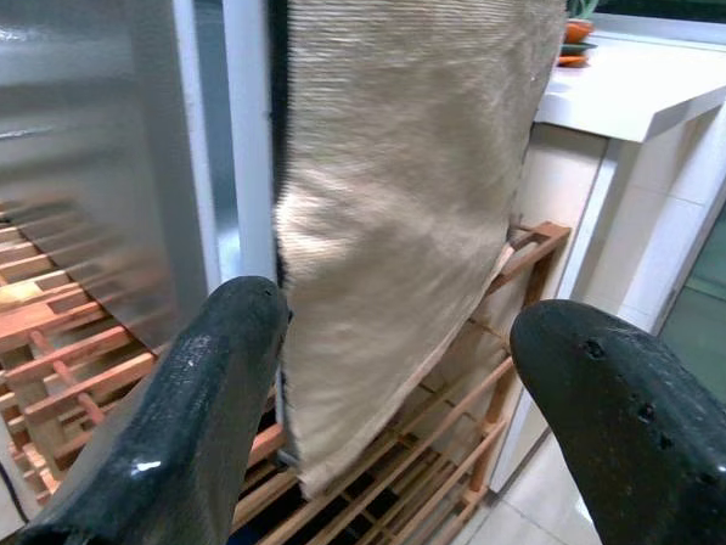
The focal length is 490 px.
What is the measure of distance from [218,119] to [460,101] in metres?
0.149

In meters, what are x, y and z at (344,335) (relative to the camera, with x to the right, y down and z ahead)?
(-0.012, 0.039, 0.308)

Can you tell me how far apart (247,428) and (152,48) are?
19.6 cm

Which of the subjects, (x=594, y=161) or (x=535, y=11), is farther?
(x=594, y=161)

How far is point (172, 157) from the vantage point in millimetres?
237

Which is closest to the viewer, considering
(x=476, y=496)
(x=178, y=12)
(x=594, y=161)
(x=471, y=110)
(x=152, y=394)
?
(x=152, y=394)

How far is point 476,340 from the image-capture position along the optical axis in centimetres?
67.8

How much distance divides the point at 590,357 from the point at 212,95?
0.199m

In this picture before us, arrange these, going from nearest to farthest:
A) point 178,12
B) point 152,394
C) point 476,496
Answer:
point 152,394
point 178,12
point 476,496

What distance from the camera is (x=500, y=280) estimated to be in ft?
1.724

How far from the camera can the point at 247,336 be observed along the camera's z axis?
0.261 feet

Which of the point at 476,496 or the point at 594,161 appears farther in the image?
the point at 476,496

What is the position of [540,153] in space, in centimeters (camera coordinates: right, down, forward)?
(22.2, -14.9, 60.8)

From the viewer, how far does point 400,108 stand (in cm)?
25.7

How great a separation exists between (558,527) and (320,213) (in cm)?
90.1

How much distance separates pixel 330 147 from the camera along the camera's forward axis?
0.240m

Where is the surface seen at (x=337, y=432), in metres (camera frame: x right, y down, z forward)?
(-0.018, 0.112, 0.340)

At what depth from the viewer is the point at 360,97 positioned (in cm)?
23.9

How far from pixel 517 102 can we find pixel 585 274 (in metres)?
0.381

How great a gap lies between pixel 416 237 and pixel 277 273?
10.6 cm

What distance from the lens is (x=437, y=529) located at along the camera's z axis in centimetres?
85.3

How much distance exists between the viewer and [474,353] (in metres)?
0.682

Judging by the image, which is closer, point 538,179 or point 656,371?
point 656,371
